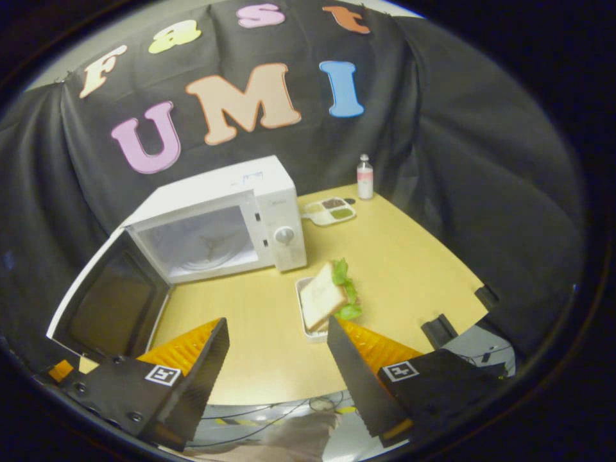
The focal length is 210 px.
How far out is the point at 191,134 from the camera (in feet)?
1.866

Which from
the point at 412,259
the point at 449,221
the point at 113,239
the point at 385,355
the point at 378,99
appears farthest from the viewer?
the point at 449,221

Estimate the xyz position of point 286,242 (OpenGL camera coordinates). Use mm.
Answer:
(-48, -30, -459)

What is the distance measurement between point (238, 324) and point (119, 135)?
2.882 ft

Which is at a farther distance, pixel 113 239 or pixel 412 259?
pixel 412 259

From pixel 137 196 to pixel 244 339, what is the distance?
77.7 cm

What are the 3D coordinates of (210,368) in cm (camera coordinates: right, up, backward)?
(-5.0, -8.7, -7.9)

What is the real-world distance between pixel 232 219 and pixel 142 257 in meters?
0.368

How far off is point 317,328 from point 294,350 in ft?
0.228

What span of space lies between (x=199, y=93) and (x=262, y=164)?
40.3 centimetres

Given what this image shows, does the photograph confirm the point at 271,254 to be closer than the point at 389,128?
Yes

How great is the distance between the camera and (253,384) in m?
0.267

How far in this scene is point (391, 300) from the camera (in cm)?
40.5

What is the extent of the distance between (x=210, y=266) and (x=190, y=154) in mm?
482

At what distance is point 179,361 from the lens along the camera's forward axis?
0.221ft

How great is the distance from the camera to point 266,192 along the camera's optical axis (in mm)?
383

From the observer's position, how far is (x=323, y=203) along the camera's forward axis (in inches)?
30.90

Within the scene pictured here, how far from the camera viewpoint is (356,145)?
0.781m

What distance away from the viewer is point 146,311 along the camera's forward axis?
34.7cm

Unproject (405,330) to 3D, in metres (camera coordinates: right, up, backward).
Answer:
(0.207, -0.221, -0.335)

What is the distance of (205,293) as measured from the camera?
18.71 inches

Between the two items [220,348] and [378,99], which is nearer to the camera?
[220,348]

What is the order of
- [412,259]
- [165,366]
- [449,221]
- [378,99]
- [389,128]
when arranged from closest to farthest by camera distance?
[165,366] < [412,259] < [378,99] < [389,128] < [449,221]
